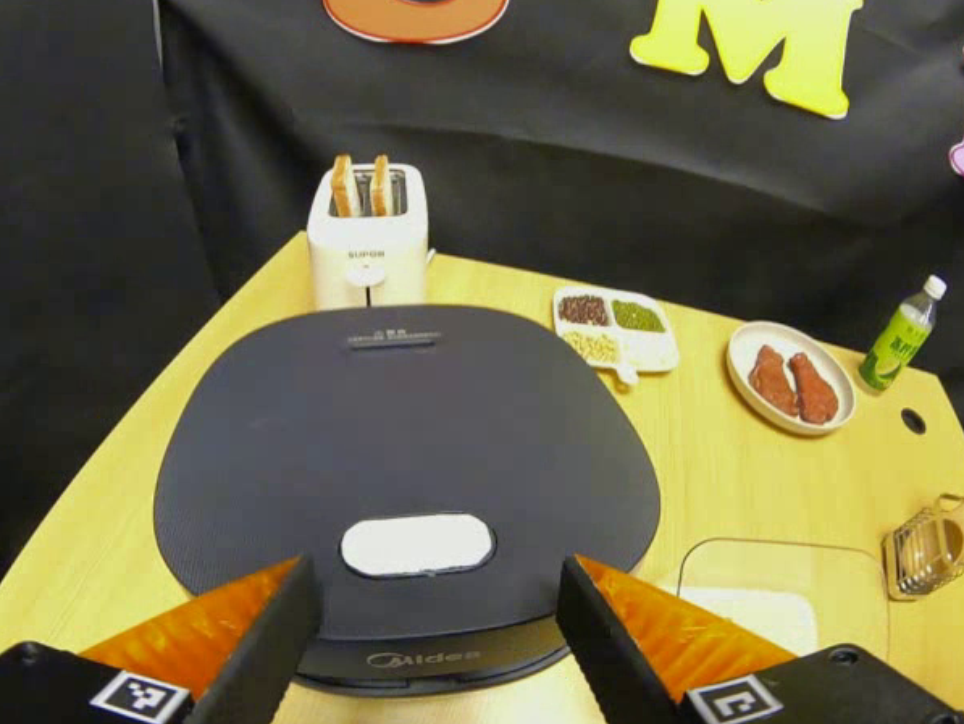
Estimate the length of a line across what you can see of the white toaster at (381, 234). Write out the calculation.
True size ≈ 11.1 cm
Edges: (308, 239), (427, 232)
Size in the image = √((427 − 308)² + (239 − 232)²) = 119 px
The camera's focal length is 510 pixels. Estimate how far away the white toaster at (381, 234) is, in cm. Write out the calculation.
Depth = focal length × true size / size in the image = 510 × 11.1 / 119 = 47.6 cm
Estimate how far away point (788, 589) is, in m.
0.362
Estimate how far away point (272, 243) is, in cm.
86.5
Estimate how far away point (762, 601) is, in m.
0.353
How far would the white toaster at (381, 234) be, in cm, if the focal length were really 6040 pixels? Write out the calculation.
Depth = focal length × true size / size in the image = 6040 × 11.1 / 119 = 563.4 cm
